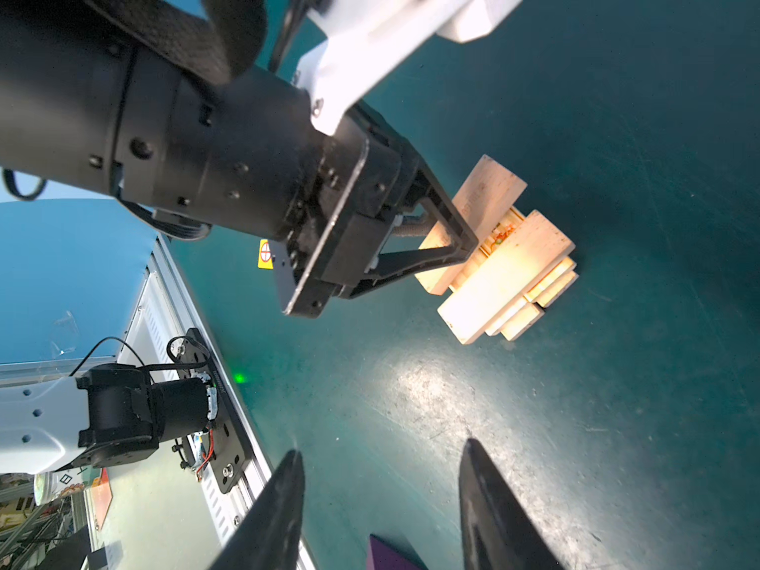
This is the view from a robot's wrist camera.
| the plank at (531,252) real width | 0.9 inches |
| camera range to the plank at (531,252) | 6.7 inches |
